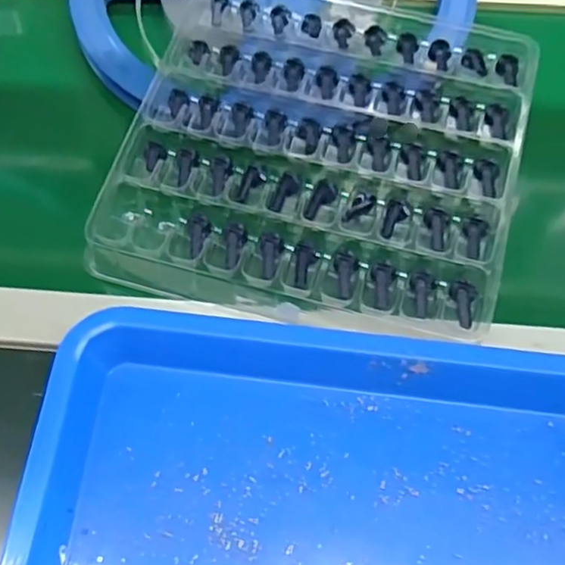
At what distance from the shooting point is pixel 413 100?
0.457m

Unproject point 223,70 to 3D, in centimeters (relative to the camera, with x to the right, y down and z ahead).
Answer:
(-4.5, -14.7, 46.1)

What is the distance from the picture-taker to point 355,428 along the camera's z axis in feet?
1.144

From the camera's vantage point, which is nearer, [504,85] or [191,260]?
[191,260]

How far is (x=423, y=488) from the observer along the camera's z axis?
0.333 metres

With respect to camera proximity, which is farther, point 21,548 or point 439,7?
point 439,7

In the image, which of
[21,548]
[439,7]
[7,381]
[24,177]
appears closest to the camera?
[21,548]

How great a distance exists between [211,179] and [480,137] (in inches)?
7.25

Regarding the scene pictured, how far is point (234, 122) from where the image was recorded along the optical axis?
0.438 metres

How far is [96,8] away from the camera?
0.515m

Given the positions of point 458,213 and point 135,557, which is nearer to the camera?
point 135,557

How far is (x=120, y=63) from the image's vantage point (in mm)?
491

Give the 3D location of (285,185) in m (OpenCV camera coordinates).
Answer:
(0.000, -0.060, 0.416)

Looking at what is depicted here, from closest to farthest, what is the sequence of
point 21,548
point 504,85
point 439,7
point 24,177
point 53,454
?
point 21,548 → point 53,454 → point 504,85 → point 439,7 → point 24,177

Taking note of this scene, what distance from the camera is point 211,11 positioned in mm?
486

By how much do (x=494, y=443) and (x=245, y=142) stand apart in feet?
0.820

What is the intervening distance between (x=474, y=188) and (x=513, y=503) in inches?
7.90

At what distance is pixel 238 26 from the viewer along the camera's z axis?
0.482 m

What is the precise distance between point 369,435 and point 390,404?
2.4 cm

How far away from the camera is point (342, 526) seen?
318mm

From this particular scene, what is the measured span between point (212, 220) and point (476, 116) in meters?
0.198

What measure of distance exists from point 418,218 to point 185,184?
152mm

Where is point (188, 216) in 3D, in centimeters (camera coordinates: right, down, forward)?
(-6.3, -4.0, 40.1)
